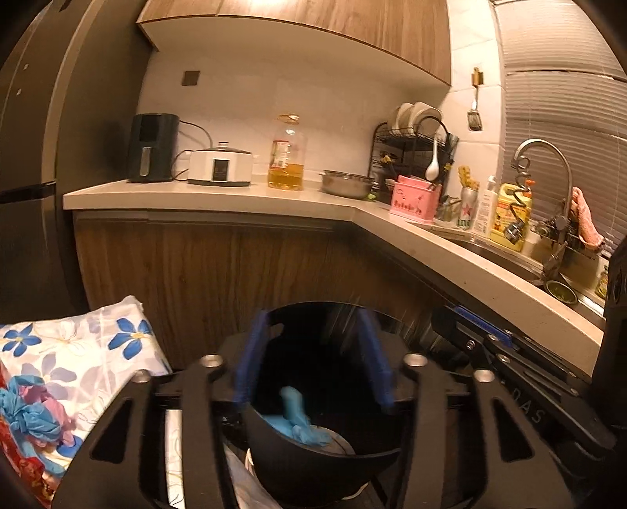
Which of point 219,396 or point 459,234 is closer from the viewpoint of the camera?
point 219,396

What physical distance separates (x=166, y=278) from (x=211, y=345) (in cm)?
30.4

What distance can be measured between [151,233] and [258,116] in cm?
79.1

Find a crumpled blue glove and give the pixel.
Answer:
(301, 423)

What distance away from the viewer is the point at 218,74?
0.897 meters

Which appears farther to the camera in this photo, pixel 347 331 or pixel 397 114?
pixel 397 114

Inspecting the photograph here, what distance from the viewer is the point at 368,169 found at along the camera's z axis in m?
1.303

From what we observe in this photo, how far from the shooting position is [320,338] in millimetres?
333

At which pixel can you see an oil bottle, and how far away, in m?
[286,156], 0.949 m

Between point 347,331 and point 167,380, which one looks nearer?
point 167,380

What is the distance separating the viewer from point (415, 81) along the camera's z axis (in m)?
0.978

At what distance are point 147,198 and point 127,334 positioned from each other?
439mm

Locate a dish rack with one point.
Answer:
(411, 148)

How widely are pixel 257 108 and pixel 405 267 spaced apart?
1029 millimetres

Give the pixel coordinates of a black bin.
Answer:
[313,470]

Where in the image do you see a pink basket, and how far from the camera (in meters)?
(415, 199), 0.706 meters

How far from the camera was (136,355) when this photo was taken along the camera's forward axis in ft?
0.811

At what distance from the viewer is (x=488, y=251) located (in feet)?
2.199

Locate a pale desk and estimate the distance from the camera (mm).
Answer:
(219, 197), 625 mm

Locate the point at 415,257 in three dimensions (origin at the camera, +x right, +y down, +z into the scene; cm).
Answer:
(20.9, 0.4, 45.7)

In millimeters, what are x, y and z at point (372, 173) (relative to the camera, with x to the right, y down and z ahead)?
(347, -467, 1291)

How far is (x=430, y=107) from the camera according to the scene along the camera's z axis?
83.9cm

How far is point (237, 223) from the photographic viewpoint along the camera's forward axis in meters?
0.677
